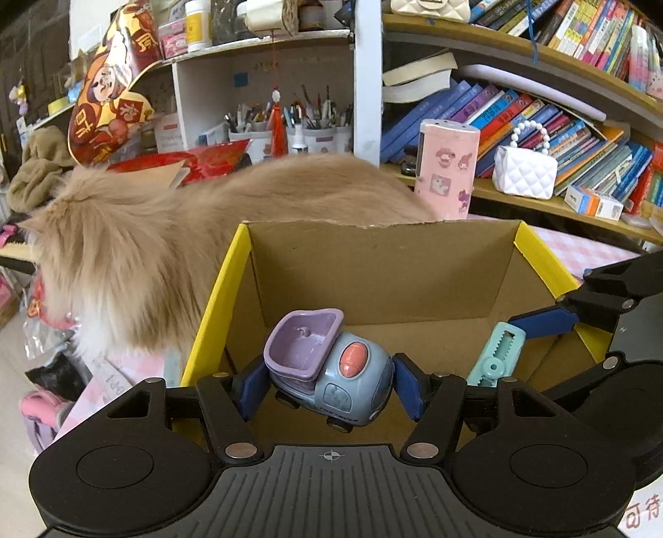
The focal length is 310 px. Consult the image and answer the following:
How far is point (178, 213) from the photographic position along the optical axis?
10.59 inches

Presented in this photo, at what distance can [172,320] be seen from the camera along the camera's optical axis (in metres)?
0.270

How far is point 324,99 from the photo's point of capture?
0.656m

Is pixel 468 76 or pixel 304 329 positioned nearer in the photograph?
pixel 304 329

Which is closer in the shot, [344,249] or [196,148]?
[344,249]

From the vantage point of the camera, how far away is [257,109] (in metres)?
0.612

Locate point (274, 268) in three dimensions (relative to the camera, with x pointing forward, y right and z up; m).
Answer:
(0.247, -0.047, 0.013)

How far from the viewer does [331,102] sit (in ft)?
2.145

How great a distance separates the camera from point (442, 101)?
46.1cm

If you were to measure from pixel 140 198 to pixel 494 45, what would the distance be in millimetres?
572

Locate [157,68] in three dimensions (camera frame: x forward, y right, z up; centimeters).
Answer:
(46.9, -38.5, 47.4)

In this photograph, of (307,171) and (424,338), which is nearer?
(424,338)

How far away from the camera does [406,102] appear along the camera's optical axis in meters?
0.481

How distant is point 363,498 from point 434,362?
0.766 ft

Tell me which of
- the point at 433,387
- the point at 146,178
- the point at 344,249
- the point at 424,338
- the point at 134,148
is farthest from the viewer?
the point at 134,148

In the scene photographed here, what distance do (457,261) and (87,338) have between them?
0.370 meters

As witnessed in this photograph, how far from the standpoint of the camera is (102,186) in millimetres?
228

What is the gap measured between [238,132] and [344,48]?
13.20 inches

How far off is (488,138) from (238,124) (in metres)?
0.549

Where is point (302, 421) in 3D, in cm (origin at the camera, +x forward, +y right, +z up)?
(22.2, -2.4, -10.6)

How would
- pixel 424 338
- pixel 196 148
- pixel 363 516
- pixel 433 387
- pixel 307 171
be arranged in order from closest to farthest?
pixel 363 516 < pixel 433 387 < pixel 424 338 < pixel 307 171 < pixel 196 148

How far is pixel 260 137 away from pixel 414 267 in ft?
1.759

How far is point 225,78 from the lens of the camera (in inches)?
25.10
